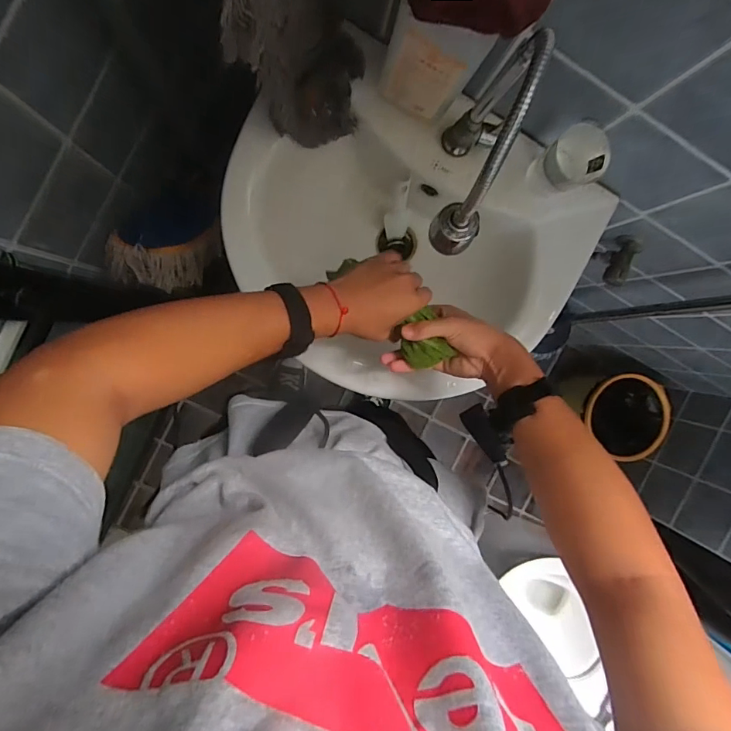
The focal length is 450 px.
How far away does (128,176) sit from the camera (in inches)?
29.04

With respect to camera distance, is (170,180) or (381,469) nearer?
(381,469)

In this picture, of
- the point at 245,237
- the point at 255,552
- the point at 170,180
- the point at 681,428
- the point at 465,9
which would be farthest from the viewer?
the point at 681,428

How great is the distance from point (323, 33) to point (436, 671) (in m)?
0.670

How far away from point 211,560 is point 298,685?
8.5cm

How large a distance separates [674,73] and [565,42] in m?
0.111

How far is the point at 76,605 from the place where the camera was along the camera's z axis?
190 mm

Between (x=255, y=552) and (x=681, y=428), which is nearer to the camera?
(x=255, y=552)

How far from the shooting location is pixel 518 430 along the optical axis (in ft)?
1.531

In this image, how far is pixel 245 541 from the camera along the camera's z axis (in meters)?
0.255

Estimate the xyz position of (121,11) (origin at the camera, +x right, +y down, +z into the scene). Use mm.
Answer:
(-297, -432, 547)

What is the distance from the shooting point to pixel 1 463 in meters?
0.217

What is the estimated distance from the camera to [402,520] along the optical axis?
0.996ft

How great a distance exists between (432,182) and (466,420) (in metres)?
0.353

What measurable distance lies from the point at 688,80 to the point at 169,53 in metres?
0.691

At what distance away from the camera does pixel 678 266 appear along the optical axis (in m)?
0.770

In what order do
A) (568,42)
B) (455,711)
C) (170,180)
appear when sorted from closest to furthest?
(455,711) < (568,42) < (170,180)

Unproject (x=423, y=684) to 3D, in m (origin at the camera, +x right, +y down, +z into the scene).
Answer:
(0.027, 0.150, 0.211)

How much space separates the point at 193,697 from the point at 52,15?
62.0 centimetres

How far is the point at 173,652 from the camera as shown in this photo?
0.182 meters

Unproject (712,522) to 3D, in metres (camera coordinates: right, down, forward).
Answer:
(0.879, 0.398, 1.136)

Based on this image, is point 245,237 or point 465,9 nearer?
point 465,9

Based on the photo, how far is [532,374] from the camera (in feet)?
1.550
